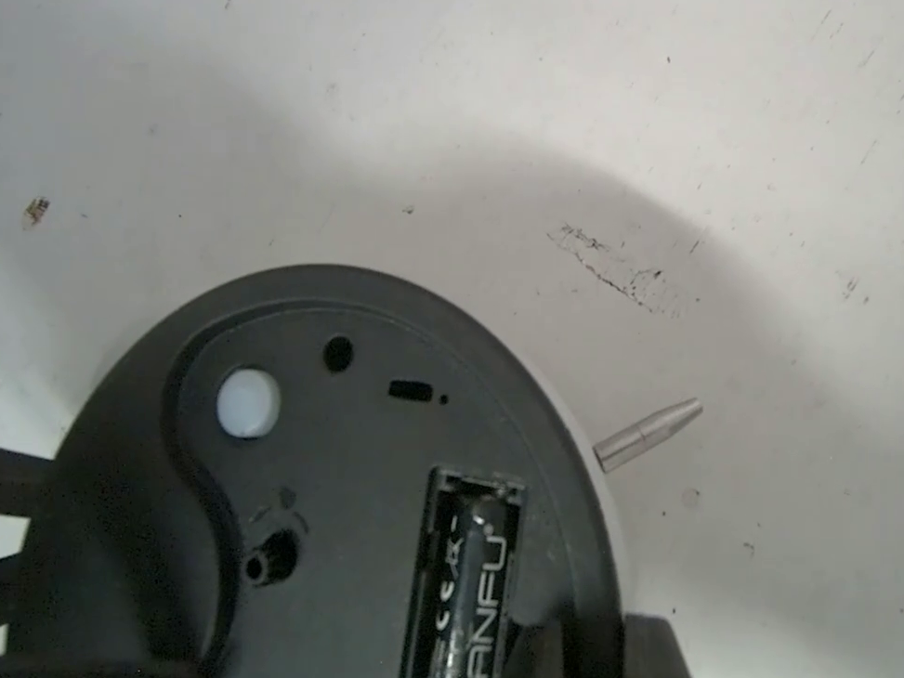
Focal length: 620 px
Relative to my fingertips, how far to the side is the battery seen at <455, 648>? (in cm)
1.2 centimetres left

